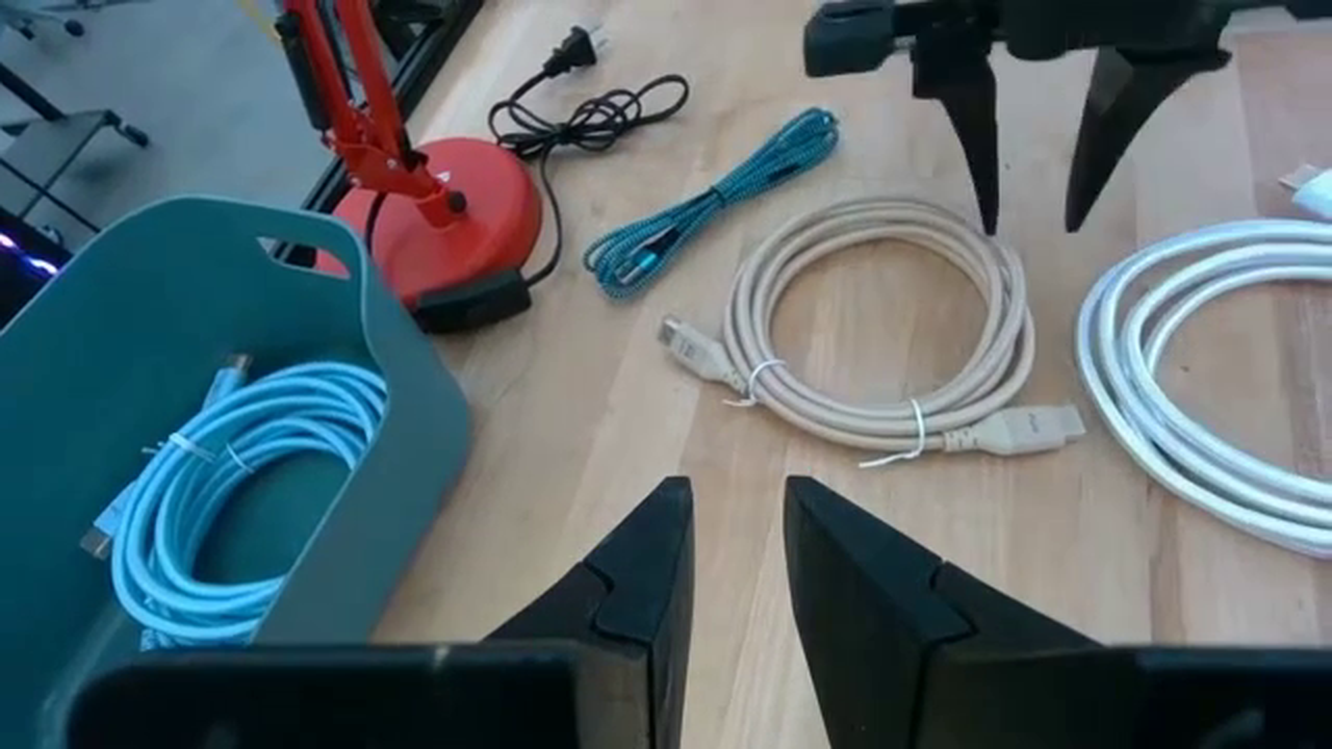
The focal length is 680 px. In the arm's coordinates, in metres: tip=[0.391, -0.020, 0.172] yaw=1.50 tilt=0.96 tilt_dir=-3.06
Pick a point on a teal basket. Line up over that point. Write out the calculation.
Teal basket: at (173, 298)
Spot straight below the gripper: (802, 690)
Error right in the image ≈ -0.307 m
Error up in the image ≈ 0.191 m
Image right, in the arm's axes = (cos(yaw), sin(yaw)) = (cos(1.50), sin(1.50)) = (0.071, 0.997)
Image up, in the arm's axes = (-sin(yaw), cos(yaw)) = (-0.997, 0.071)
Move = error right × image right + error up × image up = -0.307 × (0.071, 0.997) + 0.191 × (-0.997, 0.071) = (-0.212, -0.293) m
Goal = tip + move = (0.391, -0.020) + (-0.212, -0.293) = (0.179, -0.313) m
Length of the move = √((-0.212)² + (-0.293)²) = 0.362 m
Lined up already (within 0.02 m)? 0.362 ≥ 0.02, so no
